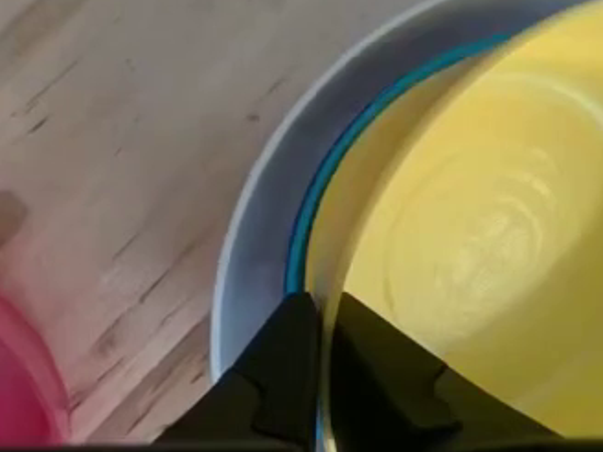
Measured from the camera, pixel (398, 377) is 7.3 cm away.
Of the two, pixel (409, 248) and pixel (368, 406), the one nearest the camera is pixel (368, 406).
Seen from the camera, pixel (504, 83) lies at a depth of 13.6 cm.
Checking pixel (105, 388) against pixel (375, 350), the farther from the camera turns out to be pixel (105, 388).
